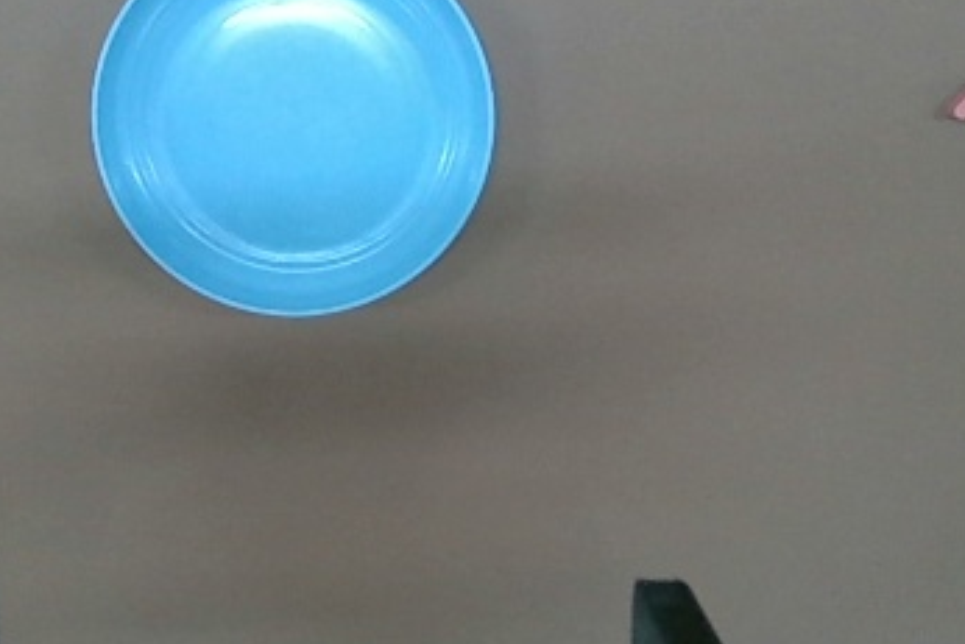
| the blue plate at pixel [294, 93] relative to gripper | 36 millimetres left; 80 millimetres up; 390 millimetres forward |
